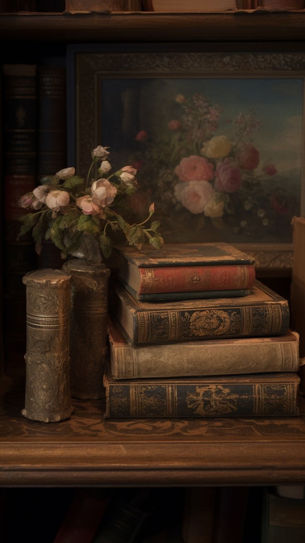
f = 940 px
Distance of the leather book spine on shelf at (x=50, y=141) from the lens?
about 1.3 meters
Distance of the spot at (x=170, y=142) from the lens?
about 1.4 meters
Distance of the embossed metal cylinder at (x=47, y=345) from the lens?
about 1.1 meters
